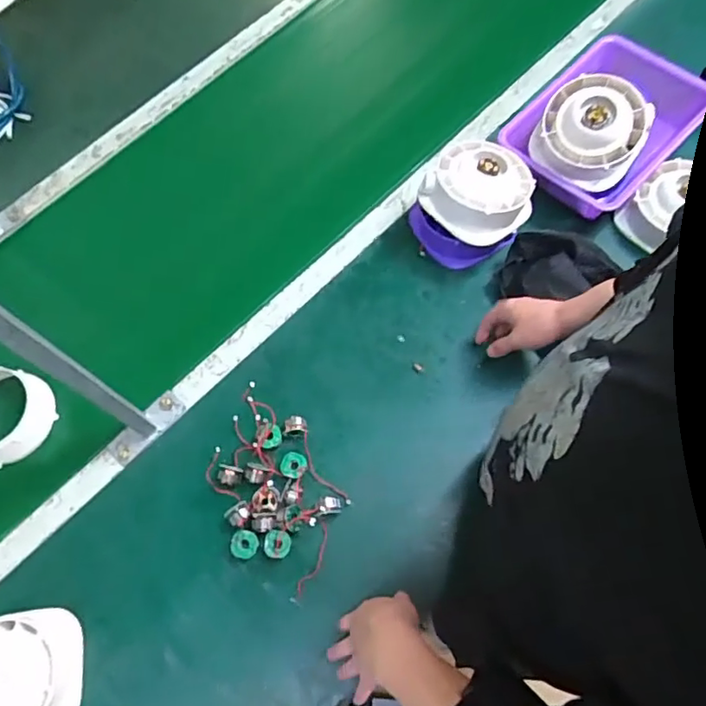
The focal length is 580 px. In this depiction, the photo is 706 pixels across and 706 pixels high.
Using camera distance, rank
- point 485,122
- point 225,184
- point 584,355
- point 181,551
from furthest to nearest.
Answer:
1. point 225,184
2. point 485,122
3. point 181,551
4. point 584,355

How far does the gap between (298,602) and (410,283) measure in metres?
0.445

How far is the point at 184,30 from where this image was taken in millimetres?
1075

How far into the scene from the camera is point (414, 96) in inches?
40.70

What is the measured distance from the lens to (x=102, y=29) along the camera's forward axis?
1.032 metres

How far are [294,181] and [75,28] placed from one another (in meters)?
0.458

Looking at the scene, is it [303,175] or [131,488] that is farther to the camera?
[303,175]

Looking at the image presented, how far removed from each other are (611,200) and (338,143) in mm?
464

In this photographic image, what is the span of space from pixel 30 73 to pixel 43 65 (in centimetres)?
3.0

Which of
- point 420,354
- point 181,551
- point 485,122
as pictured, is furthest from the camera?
point 485,122

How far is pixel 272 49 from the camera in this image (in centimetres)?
101.6

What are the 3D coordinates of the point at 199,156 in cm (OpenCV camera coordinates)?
(-26.2, -33.6, 99.4)

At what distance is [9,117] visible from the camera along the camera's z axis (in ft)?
3.200

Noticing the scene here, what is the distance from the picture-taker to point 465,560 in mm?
636

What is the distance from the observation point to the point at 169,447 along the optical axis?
2.472 feet

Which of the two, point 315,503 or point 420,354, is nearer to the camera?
point 315,503

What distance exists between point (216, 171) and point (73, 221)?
0.824 ft

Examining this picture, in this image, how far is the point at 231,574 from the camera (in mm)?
689

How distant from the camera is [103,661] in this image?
673mm

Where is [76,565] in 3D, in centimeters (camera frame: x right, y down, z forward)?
(-33.7, 25.9, 71.1)

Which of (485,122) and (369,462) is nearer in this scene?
(369,462)

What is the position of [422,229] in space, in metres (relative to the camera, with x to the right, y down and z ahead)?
(0.101, -0.178, 0.842)

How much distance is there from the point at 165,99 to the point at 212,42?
0.179 meters
